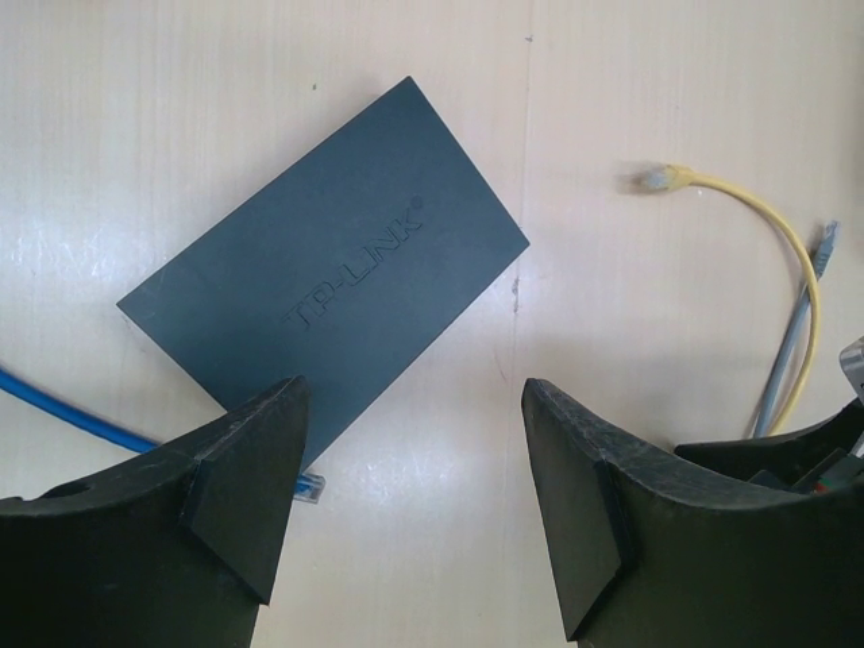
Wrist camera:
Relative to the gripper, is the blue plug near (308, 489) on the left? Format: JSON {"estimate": true}
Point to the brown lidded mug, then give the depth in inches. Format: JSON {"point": null, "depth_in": null}
